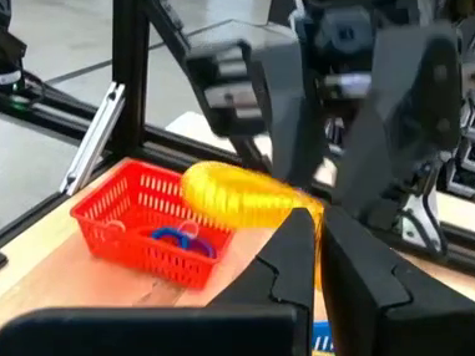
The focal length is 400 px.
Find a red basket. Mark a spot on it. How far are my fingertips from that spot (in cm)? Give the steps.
Where the fingertips would meet: pixel (313, 223), depth ≈ 10.9 cm
Red basket: pixel (135, 204), depth ≈ 48.3 cm
Forward = object depth - fingertip depth = 48.3 - 10.9 = 37.4 cm
Right of the fingertips ≈ -17.7 cm
Down from the fingertips ≈ 4.2 cm
Distance = √(forward² + right² + down²) = √(37.4² + (-17.7)² + 4.2²) = 41.6 cm
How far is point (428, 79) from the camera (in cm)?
15.9
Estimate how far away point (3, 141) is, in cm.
190.8
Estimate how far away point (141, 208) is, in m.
0.483
